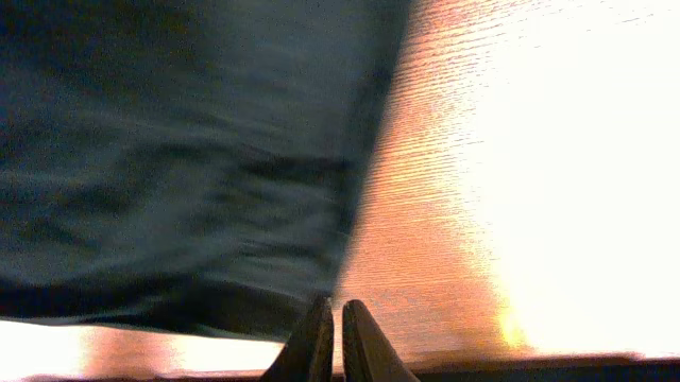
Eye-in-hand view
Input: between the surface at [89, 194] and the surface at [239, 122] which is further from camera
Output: surface at [89, 194]
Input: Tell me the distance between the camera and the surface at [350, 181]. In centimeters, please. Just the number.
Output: 18.7
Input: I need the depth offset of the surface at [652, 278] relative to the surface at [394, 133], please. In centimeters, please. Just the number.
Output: 5.0
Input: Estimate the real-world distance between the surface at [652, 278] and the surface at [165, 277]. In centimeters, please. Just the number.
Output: 32.5
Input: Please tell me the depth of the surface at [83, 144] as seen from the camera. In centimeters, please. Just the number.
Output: 18.4
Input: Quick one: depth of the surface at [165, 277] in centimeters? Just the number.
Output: 24.6
